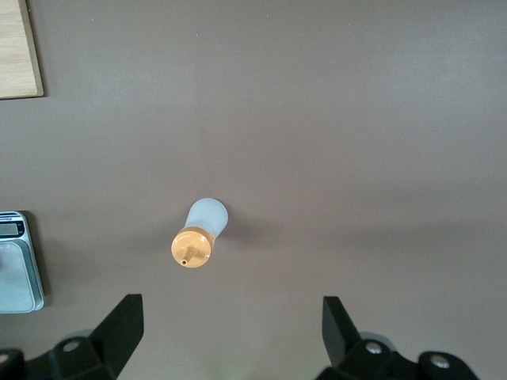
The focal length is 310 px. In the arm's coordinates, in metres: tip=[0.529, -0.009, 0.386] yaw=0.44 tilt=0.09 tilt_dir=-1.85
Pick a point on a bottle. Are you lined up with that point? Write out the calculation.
Bottle: at (199, 237)
Going straight down, the gripper lands at: (260, 184)
Offset right in the picture: about -0.075 m
Offset up in the picture: about -0.045 m
Picture right, in the arm's axes = (cos(yaw), sin(yaw)) = (cos(0.44), sin(0.44)) = (0.905, 0.426)
Picture up, in the arm's axes = (-sin(yaw), cos(yaw)) = (-0.426, 0.905)
Move = offset right * picture right + offset up * picture up = -0.075 * (0.905, 0.426) + (-0.045) * (-0.426, 0.905) = (-0.049, -0.073) m
Target = tip + move = (0.529, -0.009) + (-0.049, -0.073) = (0.480, -0.082) m
Distance to move = sqrt((-0.049)^2 + (-0.073)^2) = 0.088 m
Lined up (within 0.02 m)? 0.088 >= 0.02, so no
